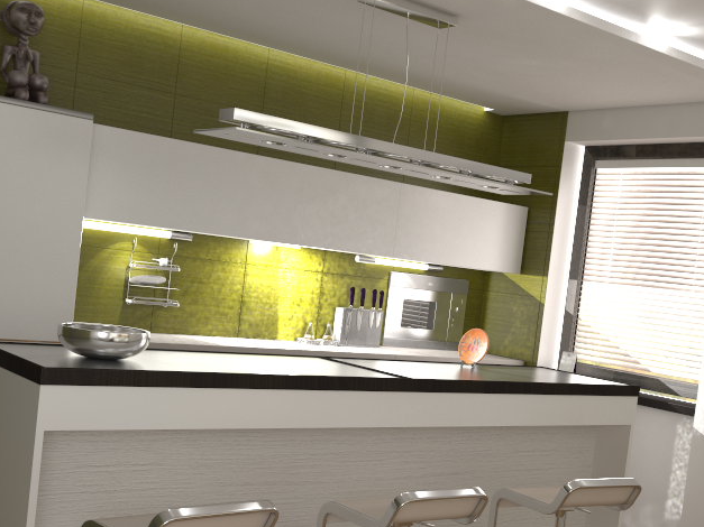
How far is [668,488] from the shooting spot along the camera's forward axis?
5320mm

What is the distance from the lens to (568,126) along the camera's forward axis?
6185 millimetres

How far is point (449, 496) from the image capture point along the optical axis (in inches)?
126

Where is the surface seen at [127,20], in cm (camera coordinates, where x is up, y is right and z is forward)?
(120, -111, 507)

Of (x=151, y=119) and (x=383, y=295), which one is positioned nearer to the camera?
(x=151, y=119)

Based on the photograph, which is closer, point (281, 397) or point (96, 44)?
point (281, 397)

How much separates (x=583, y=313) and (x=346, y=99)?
197 cm

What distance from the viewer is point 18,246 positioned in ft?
14.3

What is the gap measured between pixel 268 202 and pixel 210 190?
342mm

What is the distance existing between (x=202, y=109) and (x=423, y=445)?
221cm

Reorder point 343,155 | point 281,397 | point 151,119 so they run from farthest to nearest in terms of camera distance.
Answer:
point 151,119 > point 343,155 > point 281,397

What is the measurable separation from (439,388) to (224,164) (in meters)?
1.75

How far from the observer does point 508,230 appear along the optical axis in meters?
6.27

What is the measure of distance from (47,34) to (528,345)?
10.9ft

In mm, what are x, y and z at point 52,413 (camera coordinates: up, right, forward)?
(-461, -919, 3083)

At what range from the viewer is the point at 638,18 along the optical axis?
4298mm

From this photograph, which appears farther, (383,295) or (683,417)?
(383,295)

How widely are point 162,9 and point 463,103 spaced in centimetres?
223

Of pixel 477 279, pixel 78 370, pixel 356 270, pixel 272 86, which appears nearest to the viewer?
pixel 78 370

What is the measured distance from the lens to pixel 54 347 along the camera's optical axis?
12.1 feet

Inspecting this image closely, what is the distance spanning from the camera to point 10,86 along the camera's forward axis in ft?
15.1

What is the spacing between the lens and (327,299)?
19.3 ft

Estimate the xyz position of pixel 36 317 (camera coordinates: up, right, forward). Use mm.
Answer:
(-240, -1373, 4410)
